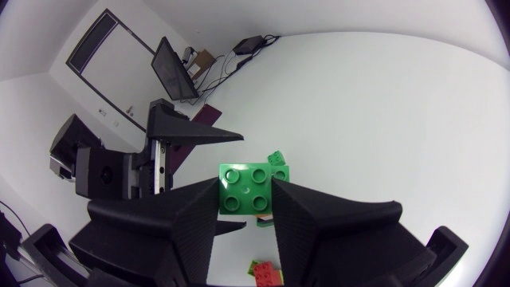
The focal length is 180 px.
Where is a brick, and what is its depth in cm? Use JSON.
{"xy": [248, 188], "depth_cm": 10.4}
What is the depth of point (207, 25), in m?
1.387
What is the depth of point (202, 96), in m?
1.094
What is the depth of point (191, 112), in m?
1.028
